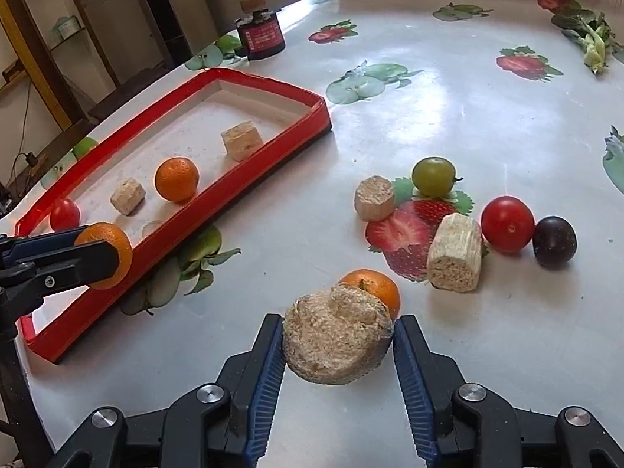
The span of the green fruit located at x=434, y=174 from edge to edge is 2.8 cm.
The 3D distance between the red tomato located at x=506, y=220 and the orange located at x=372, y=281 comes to 7.9 cm.
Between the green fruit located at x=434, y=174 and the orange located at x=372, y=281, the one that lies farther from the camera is the green fruit.
